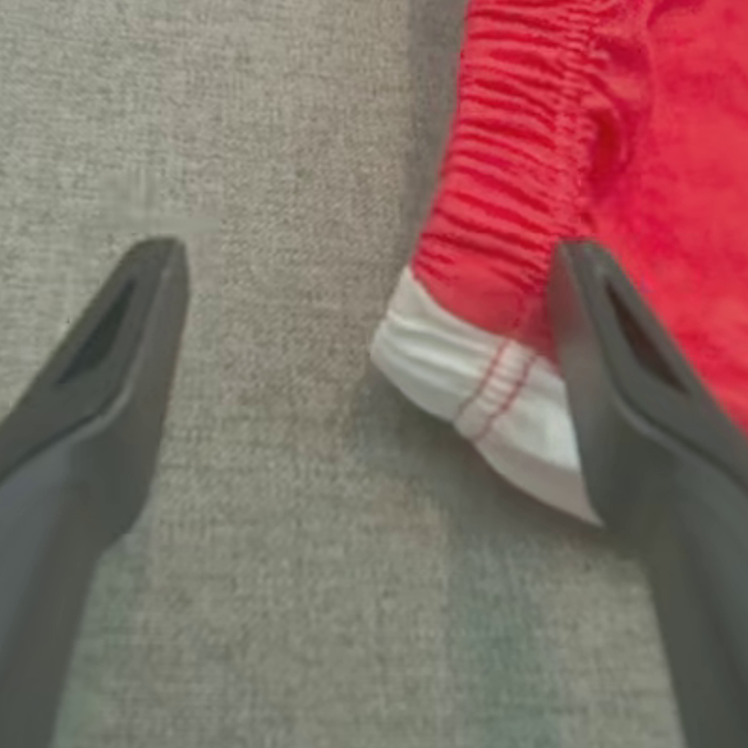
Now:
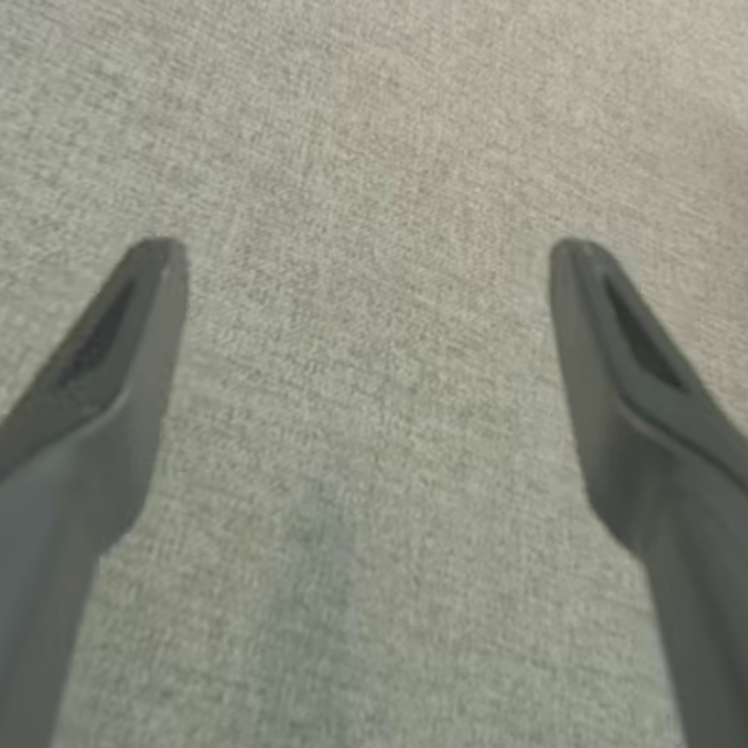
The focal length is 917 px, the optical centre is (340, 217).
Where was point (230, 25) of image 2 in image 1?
[27, 60]
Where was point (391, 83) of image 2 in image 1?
[241, 60]
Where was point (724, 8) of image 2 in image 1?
out of view
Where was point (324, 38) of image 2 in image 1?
[147, 36]
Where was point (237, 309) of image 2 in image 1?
hidden
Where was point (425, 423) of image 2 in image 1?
[355, 459]
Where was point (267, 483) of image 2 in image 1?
[162, 604]
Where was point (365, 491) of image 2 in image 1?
[292, 571]
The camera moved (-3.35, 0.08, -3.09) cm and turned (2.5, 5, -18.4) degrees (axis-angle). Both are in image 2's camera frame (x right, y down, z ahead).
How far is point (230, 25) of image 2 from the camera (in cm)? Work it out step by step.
In image 1: (27, 60)
Lens distortion: small
Corrected for the turn = (27, 60) rotated by (-2.5, -5, 18.4) degrees = (1, -9)
Disparity in x = 1 - 230 = -229 px
Pixels from centre = 1 - 340 = -339 px
Depth = (focal length * move right - pixels from centre * move ahead) / disparity = (917 * (-3.35) - (-339) * (-3.09)) / (-229) = (-3071.95 - 1047.51) / (-229) = -4119.46 / (-229) = 18.0 cm
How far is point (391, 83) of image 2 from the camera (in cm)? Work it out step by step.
In image 1: (241, 60)
Lens distortion: small
Corrected for the turn = (241, 60) rotated by (-2.5, -5, 18.4) degrees = (210, 63)
Disparity in x = 210 - 391 = -181 px
Pixels from centre = 210 - 340 = -130 px
Depth = (focal length * move right - pixels from centre * move ahead) / disparity = (917 * (-3.35) - (-130) * (-3.09)) / (-181) = (-3071.95 - 401.7) / (-181) = -3473.65 / (-181) = 19.2 cm
